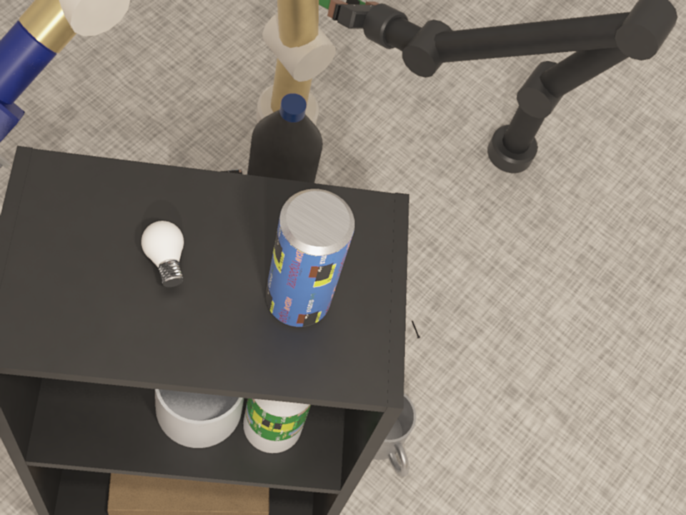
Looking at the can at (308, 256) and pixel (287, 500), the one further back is pixel (287, 500).
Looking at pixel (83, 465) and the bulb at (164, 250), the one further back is pixel (83, 465).
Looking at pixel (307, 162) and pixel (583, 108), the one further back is pixel (583, 108).
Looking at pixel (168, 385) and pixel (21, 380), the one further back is pixel (21, 380).
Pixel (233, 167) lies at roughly 1506 mm from the camera.
